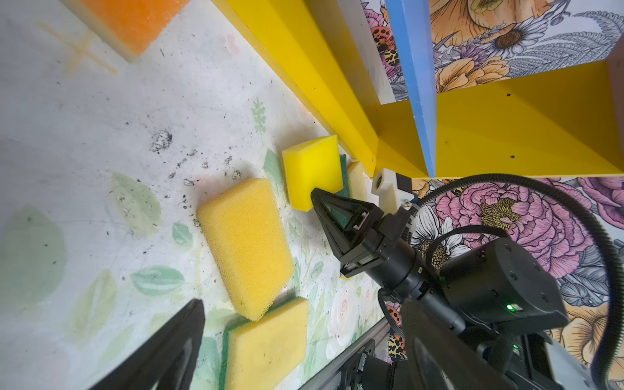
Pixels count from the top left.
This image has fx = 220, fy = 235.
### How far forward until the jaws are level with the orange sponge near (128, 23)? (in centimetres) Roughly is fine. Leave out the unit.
10

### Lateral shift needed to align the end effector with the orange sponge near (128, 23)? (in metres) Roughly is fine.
left: 0.10

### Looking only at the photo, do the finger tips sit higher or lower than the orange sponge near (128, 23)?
lower

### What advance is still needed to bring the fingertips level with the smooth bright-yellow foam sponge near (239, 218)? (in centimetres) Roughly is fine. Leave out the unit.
10

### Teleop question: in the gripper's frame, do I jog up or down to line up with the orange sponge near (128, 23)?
up

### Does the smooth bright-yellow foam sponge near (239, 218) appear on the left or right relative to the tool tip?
left

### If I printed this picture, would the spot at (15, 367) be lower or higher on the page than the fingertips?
lower

